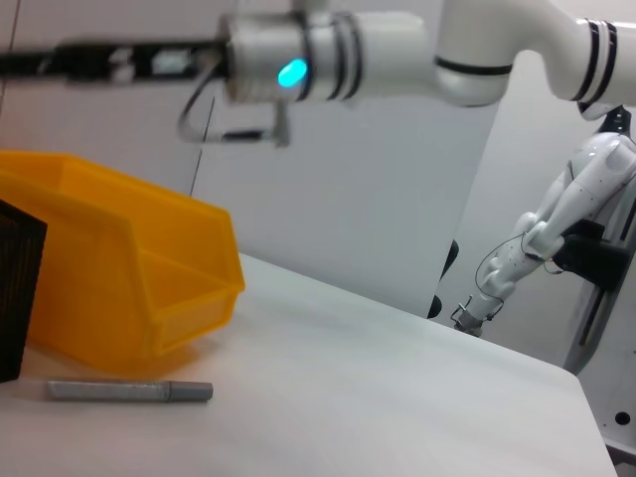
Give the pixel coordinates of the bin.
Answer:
(149,288)

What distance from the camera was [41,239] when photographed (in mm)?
386

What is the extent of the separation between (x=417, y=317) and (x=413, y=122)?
27.5 centimetres

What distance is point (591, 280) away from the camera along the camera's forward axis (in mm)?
1958

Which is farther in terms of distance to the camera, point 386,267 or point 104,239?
point 386,267

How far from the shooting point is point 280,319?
0.671 m

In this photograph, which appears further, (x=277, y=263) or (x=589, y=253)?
(x=589, y=253)

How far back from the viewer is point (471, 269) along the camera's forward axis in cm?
251.8

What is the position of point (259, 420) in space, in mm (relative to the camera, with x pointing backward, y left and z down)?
(-444, 38, 132)

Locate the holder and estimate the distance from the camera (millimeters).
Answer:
(17, 288), 383 millimeters

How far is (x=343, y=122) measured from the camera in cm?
88.2

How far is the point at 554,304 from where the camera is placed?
96.30 inches

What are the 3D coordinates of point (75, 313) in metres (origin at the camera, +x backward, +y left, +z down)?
(-0.444, 0.172, 0.053)

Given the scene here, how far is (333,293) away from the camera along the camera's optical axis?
830 millimetres

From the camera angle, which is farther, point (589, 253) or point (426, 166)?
point (589, 253)

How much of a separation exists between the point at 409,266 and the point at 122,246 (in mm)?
547

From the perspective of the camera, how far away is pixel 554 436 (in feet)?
1.878

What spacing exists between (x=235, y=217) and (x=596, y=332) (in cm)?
151.1

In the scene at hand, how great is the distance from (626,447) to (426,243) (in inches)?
59.34
